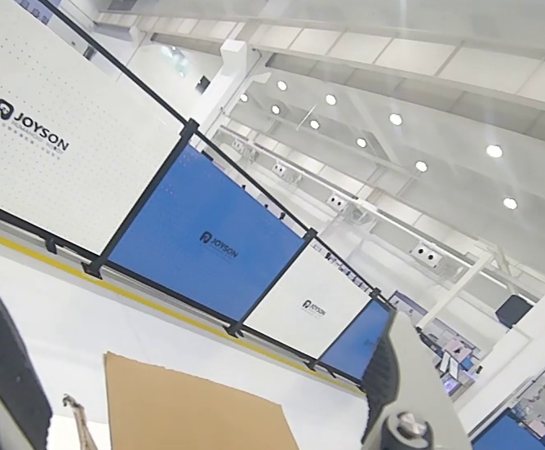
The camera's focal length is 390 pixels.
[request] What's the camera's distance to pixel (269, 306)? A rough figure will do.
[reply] 351 cm
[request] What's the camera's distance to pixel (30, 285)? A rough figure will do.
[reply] 176 cm
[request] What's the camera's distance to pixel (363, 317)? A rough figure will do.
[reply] 439 cm
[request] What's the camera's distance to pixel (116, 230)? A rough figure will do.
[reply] 242 cm
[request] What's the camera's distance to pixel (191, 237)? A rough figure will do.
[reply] 275 cm
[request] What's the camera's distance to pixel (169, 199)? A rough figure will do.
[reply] 254 cm
